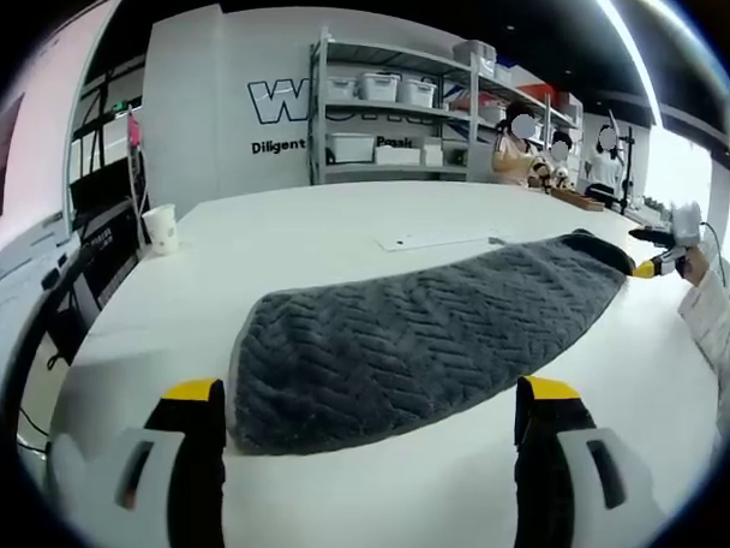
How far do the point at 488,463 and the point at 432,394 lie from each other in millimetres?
63

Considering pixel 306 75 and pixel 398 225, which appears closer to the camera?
pixel 398 225

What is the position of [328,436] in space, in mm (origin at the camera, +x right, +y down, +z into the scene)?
(-22, 96, 127)

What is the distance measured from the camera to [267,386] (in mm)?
149

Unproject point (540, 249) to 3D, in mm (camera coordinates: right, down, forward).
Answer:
(285, -39, 339)

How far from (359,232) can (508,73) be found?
323.4 cm

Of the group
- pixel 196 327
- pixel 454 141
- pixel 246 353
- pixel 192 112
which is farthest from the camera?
pixel 454 141

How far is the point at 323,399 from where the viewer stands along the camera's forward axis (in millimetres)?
146

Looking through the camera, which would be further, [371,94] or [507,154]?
[371,94]

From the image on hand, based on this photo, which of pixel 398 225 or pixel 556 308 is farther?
pixel 398 225

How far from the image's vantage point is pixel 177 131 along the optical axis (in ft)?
5.22

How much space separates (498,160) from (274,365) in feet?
5.38

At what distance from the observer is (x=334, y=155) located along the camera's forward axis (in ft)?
6.75

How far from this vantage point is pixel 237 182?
6.988 feet

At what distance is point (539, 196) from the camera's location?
1012 mm

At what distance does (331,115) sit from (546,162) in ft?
6.53

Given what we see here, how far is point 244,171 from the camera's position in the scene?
2.12m

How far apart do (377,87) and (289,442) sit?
2.20 meters

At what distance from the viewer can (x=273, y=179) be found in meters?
2.27

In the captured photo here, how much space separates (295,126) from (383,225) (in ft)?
7.27

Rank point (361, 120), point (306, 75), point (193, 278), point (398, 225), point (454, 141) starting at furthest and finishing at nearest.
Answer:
point (454, 141), point (361, 120), point (306, 75), point (398, 225), point (193, 278)

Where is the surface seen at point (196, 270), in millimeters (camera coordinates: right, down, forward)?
(-252, -4, 319)

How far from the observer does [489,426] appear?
135mm
